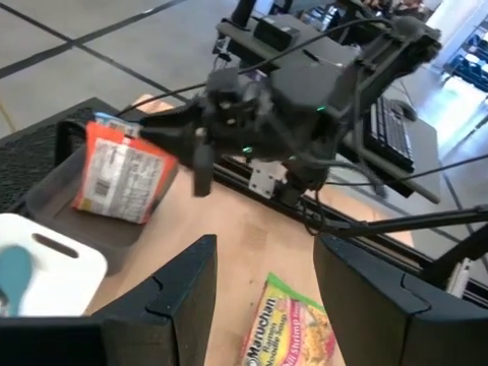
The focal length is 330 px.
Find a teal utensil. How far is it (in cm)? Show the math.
Position in the image: (10, 273)
Opposite edges: (2, 299), (21, 247)
Apparent span = √((21 − 2)² + (299 − 247)²) = 55 px
Actual span ≈ 5.9 cm
Depth = focal length × actual span / apparent span = 330 × 5.9 / 55 = 35.4 cm
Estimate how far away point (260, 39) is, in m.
0.96
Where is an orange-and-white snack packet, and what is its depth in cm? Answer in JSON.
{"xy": [120, 178], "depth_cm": 44.6}
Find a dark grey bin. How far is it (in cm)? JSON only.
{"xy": [72, 193], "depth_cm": 49.5}
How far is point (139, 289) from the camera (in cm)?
6.8
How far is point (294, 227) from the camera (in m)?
0.67
